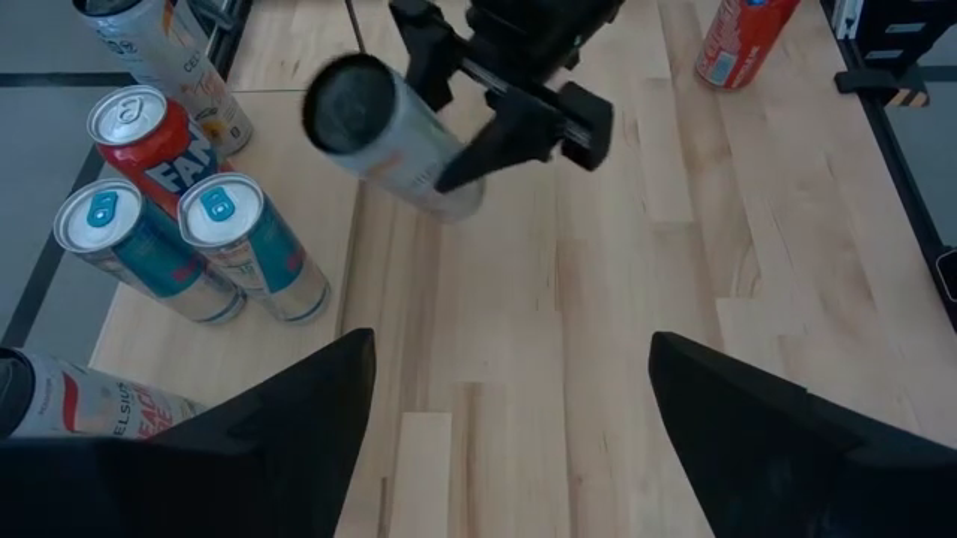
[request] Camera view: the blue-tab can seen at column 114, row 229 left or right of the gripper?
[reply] left
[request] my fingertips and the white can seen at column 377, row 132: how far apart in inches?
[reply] about 6.7 inches
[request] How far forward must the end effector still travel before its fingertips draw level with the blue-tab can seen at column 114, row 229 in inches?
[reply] about 7.0 inches
